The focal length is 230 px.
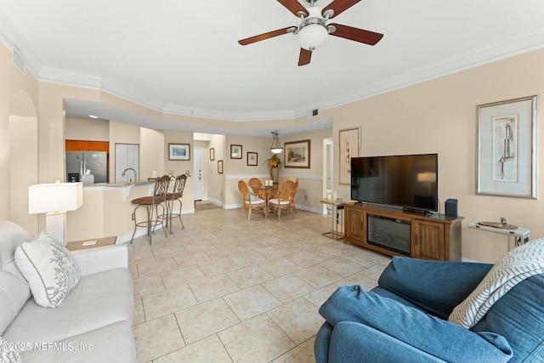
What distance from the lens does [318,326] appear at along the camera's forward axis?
1875mm

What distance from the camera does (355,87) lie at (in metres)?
4.04

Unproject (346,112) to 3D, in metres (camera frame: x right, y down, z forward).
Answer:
(1.42, -1.31, 4.37)

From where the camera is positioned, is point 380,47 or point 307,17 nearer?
point 307,17

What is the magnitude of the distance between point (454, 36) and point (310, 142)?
4.31 meters

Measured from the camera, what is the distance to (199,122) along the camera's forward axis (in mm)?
5598

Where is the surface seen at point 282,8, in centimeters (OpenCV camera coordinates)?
(9, -154, 203)

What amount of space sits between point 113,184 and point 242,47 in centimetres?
309

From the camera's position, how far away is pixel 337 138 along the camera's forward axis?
4555mm

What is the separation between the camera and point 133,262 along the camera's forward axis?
3162 mm

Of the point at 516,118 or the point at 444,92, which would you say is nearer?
the point at 516,118

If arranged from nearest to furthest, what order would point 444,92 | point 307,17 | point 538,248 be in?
point 538,248 < point 307,17 < point 444,92

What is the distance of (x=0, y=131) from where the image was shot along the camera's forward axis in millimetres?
2143

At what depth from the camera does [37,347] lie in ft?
3.54

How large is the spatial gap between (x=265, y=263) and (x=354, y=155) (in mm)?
2503

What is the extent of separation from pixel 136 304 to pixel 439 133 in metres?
4.14

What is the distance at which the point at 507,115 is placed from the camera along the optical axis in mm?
2582

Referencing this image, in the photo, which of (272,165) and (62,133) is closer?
(62,133)

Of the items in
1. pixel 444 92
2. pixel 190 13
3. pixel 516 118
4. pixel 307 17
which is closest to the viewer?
pixel 307 17

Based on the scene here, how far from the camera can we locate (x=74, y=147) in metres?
5.46

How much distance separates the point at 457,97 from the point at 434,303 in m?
2.78

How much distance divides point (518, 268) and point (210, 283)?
2507mm

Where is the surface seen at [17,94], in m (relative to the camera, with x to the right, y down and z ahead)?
(-2.96, -1.01, 2.66)
